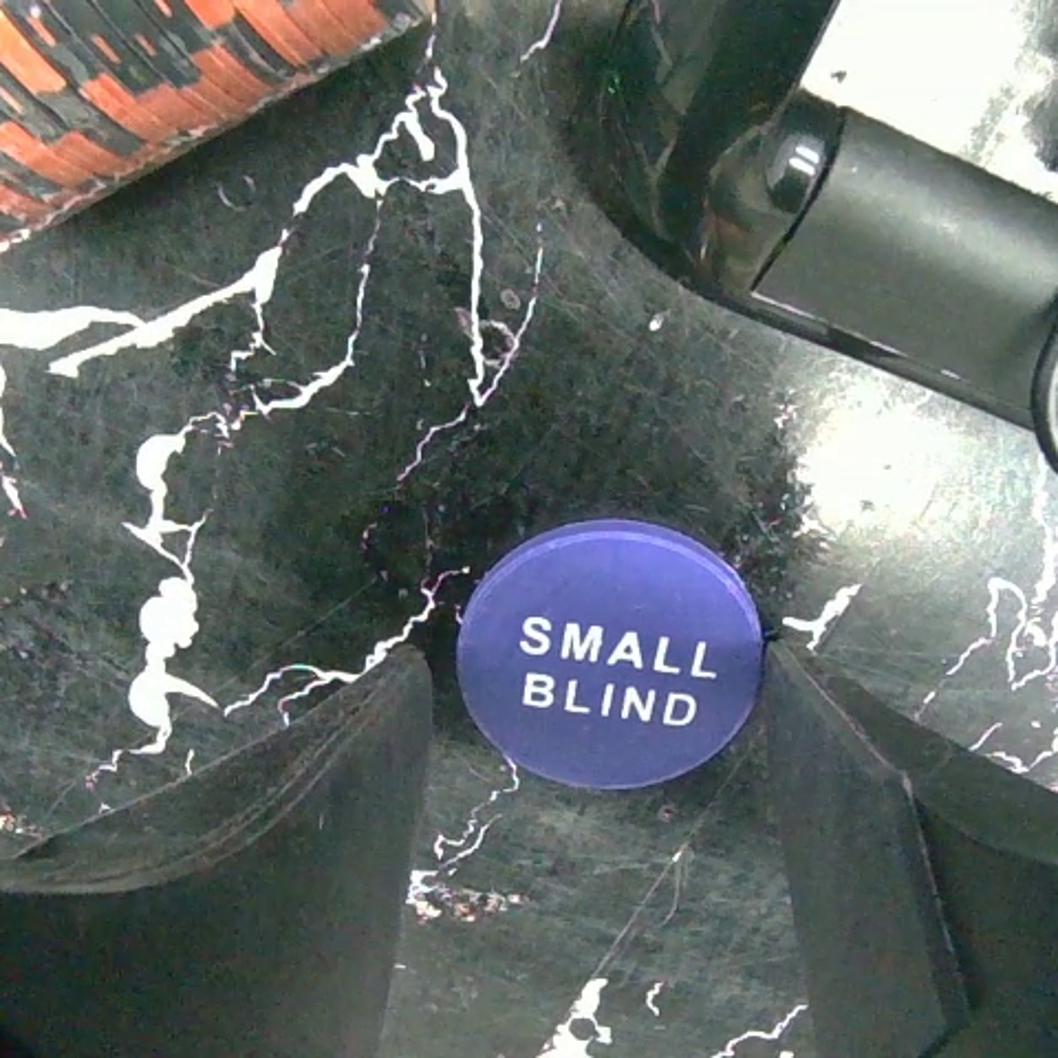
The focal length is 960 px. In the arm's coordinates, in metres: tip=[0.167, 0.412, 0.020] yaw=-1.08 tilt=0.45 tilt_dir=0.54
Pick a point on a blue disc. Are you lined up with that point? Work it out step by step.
Blue disc: at (611, 633)
Going straight down, the gripper lands at: (559, 652)
Offset right in the image ≈ 0.009 m
Offset up in the image ≈ 0.006 m
Image right, in the arm's axes = (cos(yaw), sin(yaw)) = (cos(-1.08), sin(-1.08)) = (0.471, -0.882)
Image up, in the arm's axes = (-sin(yaw), cos(yaw)) = (0.882, 0.471)
Move = offset right × image right + offset up × image up = 0.009 × (0.471, -0.882) + 0.006 × (0.882, 0.471) = (0.010, -0.005) m
Target = tip + move = (0.167, 0.412) + (0.010, -0.005) = (0.177, 0.407) m
Distance to move = √(0.010² + (-0.005)²) = 0.011 m
Lined up (within 0.02 m)? 0.011 < 0.02, so yes
